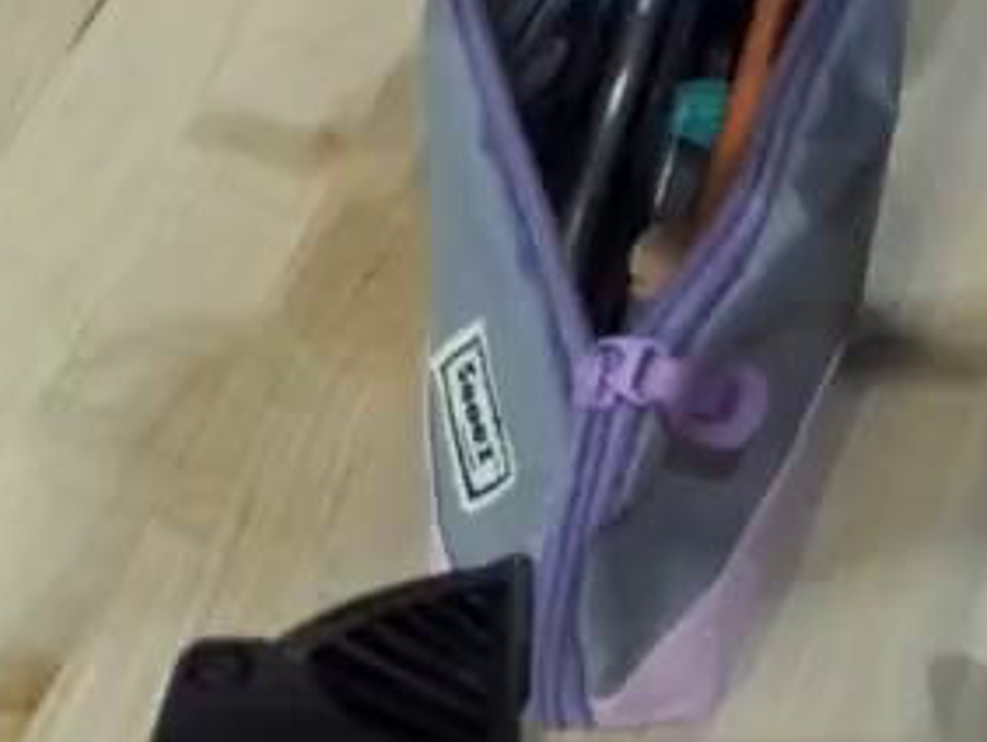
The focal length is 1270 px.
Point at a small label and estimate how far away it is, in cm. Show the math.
Location: (467, 397)
Edges: (453, 339), (492, 502)
Size in pixels = √((492 − 453)² + (502 − 339)²) = 168 px
Actual size ≈ 4.0 cm
Distance = focal length × actual size ÷ size in pixels = 1270 × 4.0 ÷ 168 = 30.2 cm
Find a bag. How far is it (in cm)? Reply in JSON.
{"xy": [617, 442], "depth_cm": 24.5}
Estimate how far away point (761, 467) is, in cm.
28.7
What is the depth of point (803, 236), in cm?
26.2
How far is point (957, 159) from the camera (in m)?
0.361
